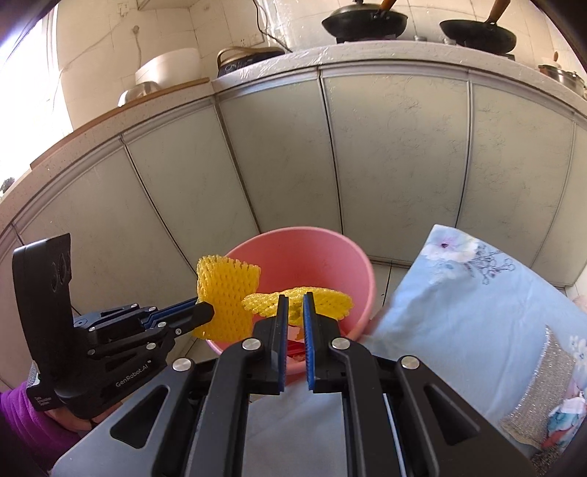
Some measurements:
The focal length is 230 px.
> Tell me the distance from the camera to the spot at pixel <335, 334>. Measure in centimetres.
~8.9 cm.
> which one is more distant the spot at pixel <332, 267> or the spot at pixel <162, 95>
The spot at pixel <162, 95>.
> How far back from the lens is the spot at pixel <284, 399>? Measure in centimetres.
~17.0 cm.
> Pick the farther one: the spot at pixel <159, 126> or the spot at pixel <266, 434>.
The spot at pixel <159, 126>.
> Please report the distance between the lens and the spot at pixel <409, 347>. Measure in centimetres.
~18.2 cm.
